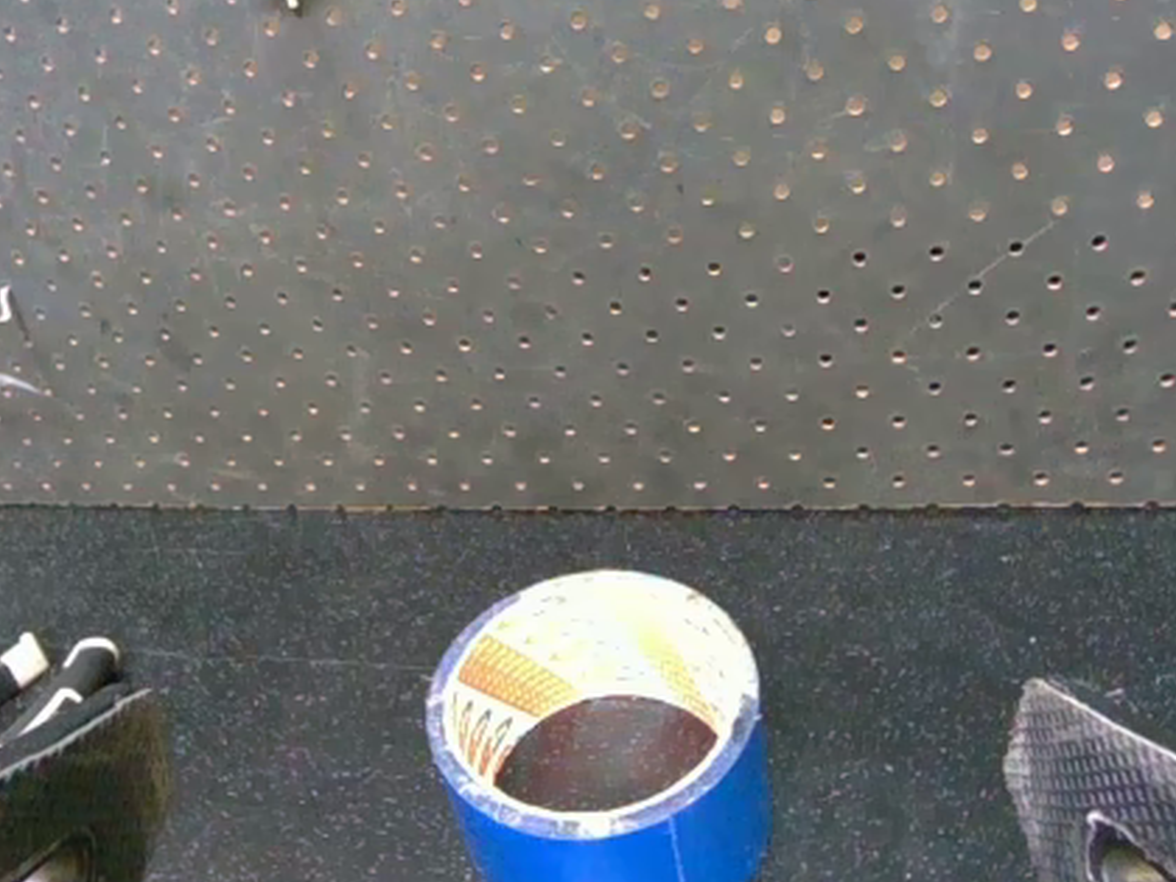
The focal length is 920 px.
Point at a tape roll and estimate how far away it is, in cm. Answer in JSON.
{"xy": [597, 687], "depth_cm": 30.1}
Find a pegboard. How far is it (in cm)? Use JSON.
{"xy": [883, 208], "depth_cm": 31.1}
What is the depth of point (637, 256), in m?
0.341
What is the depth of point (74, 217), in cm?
39.2
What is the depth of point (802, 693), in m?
0.294
